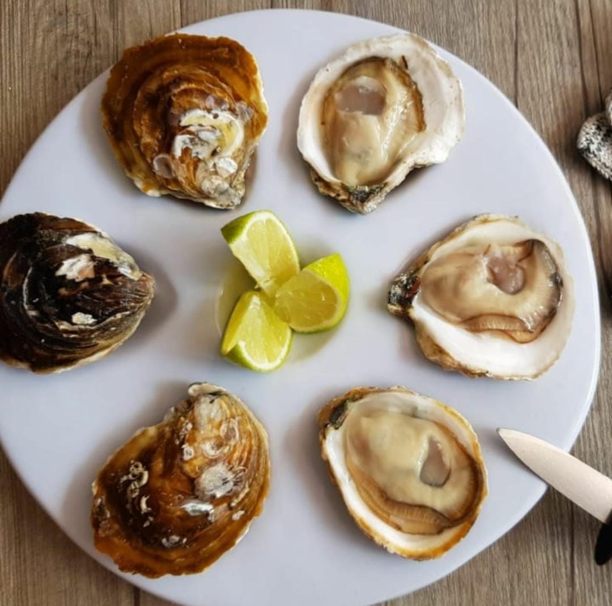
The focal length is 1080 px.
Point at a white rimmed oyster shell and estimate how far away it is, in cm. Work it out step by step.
Position in the image: (488, 299)
Edge pixels: (391, 290), (573, 308)
Size in pixels = √((573 - 391)² + (308 - 290)²) = 183 px
Real size ≈ 8.5 cm
Distance from the camera = focal length × real size / size in pixels = 1080 × 8.5 / 183 = 50.2 cm
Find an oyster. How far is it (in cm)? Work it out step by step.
Position in the image: (183, 487)
Edge pixels: (117, 564), (251, 412)
Size in pixels = √((251 - 117)² + (564 - 412)²) = 203 px
Real size ≈ 9.1 cm
Distance from the camera = focal length × real size / size in pixels = 1080 × 9.1 / 203 = 48.4 cm
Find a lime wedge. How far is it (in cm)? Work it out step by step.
Position in the image: (263, 248)
Edge pixels: (240, 216), (285, 281)
Size in pixels = √((285 - 240)² + (281 - 216)²) = 79 px
Real size ≈ 3.6 cm
Distance from the camera = focal length × real size / size in pixels = 1080 × 3.6 / 79 = 49.2 cm
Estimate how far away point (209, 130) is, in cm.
49.2
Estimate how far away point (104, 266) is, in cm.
48.6
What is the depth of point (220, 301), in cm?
50.8
